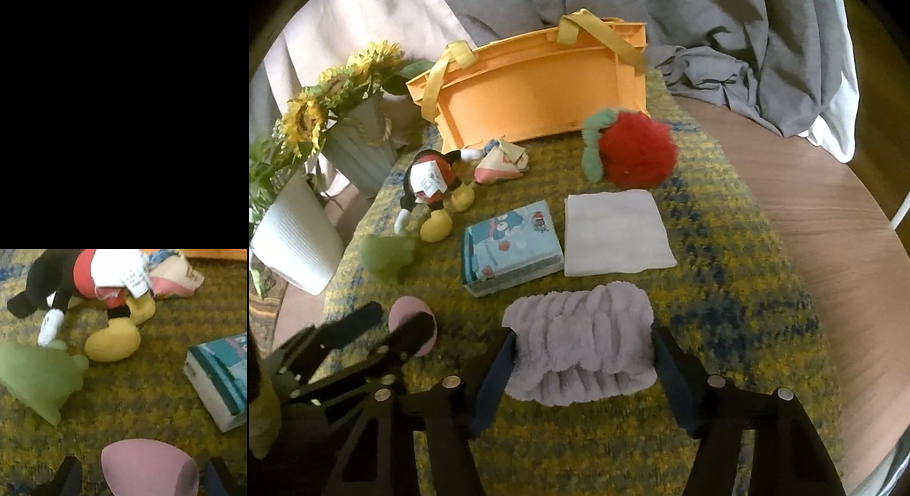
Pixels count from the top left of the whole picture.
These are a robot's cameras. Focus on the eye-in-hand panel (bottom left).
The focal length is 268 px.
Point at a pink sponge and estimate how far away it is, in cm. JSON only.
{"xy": [150, 487], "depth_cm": 10.9}
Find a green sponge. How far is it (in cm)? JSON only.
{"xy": [37, 377], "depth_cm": 12.6}
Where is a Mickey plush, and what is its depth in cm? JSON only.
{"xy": [84, 282], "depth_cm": 15.9}
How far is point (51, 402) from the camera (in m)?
0.129
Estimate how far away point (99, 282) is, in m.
0.153
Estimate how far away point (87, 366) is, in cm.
16.4
